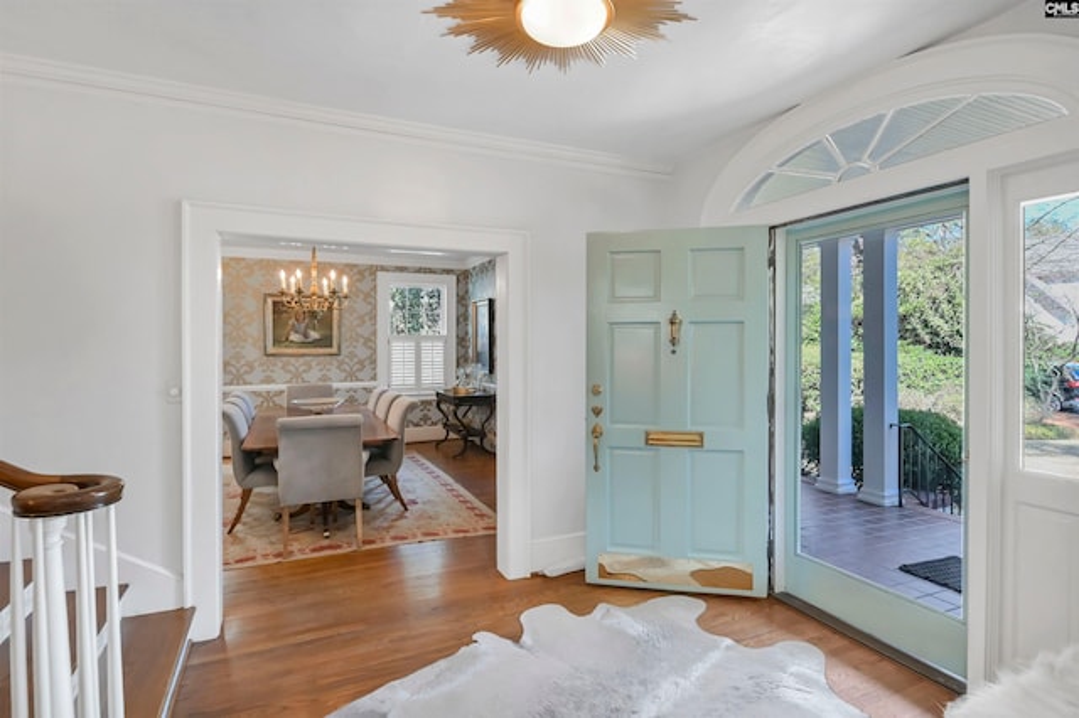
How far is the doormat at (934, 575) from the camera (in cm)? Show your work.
Edges: (898, 567), (962, 590)
Physical span ≈ 30.3 cm
Span in pixels = √((962 - 898)² + (590 - 567)²) = 68 px
Focal length ≈ 570 px
Distance from the camera = focal length · physical span / span in pixels = 570 · 30.3 / 68 = 254.0 cm
